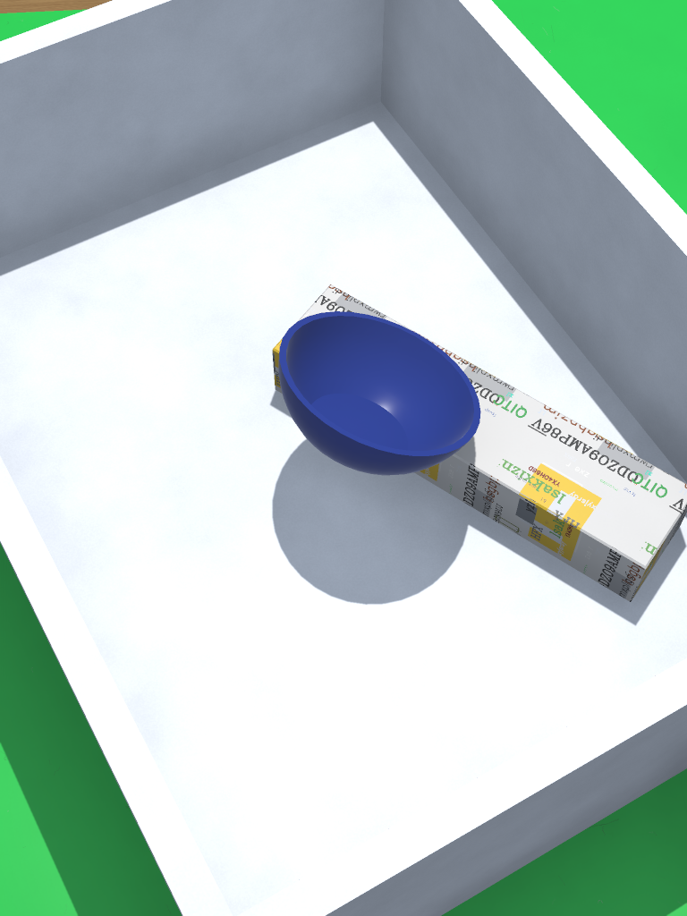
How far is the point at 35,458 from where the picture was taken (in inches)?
24.31

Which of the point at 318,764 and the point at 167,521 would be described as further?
the point at 167,521

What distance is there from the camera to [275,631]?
573 mm

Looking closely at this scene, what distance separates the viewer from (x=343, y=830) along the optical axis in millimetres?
530

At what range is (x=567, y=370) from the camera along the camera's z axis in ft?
2.112

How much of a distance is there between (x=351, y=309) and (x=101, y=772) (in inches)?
9.28

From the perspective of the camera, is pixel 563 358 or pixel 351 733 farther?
pixel 563 358

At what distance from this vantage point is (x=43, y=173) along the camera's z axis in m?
0.649

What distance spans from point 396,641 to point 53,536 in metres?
0.162

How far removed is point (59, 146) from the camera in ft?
2.100

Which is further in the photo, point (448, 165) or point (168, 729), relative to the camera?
point (448, 165)

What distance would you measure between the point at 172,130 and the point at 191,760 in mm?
317

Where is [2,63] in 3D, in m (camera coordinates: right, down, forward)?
(-0.150, -0.174, 0.585)

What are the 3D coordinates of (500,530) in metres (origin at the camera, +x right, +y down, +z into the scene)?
(0.071, 0.032, 0.599)

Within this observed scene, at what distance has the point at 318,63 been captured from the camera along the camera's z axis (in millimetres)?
687

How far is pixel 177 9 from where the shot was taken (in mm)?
612

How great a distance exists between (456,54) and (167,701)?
329 millimetres

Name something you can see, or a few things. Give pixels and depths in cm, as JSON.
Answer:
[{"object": "bowl", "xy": [375, 394], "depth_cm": 59.0}]
